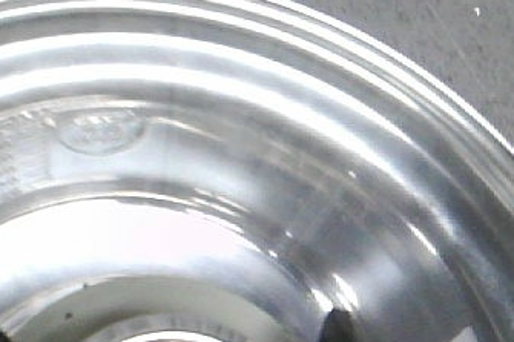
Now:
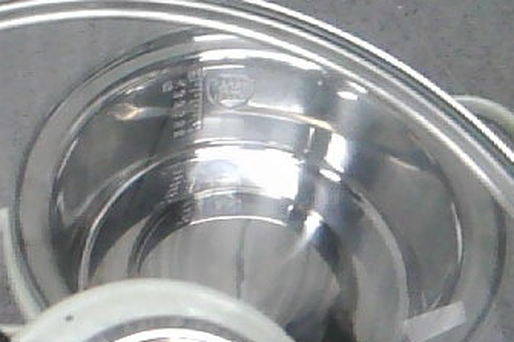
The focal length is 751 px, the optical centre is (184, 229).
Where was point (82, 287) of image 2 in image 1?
out of view
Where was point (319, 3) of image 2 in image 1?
out of view
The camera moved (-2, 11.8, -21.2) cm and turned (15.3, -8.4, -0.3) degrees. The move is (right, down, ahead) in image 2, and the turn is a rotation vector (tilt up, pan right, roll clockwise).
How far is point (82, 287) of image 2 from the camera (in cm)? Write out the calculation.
In image 1: out of view, so can't triangulate
Depth by eye ≈ 20.5 cm
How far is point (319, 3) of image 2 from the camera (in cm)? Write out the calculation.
In image 1: out of view, so can't triangulate
Depth by eye ≈ 63.9 cm
